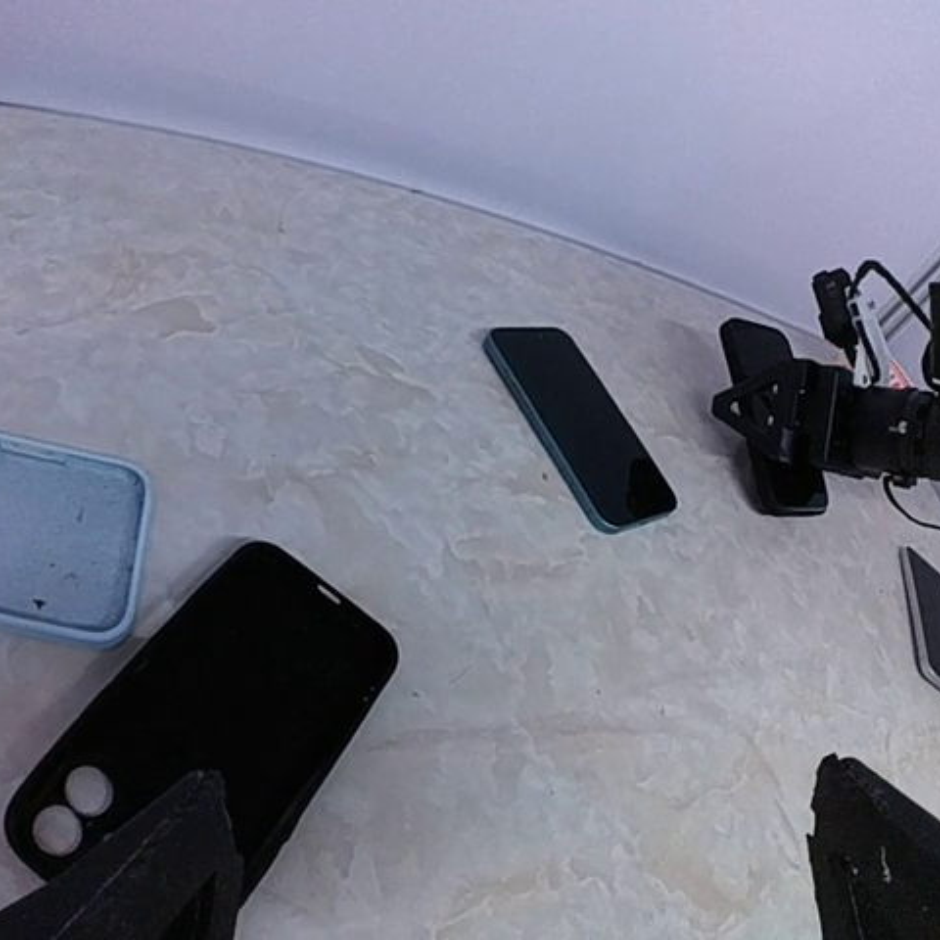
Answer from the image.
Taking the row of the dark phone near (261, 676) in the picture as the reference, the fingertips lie below it.
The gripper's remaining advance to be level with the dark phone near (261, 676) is 4.3 in.
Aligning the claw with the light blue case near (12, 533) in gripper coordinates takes 7.2 in left and 1.0 in down.
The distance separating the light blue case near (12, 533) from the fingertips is 8.6 in.
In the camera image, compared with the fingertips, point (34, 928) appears lower.
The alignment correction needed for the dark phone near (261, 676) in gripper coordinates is 3.5 in left and 3.1 in down.
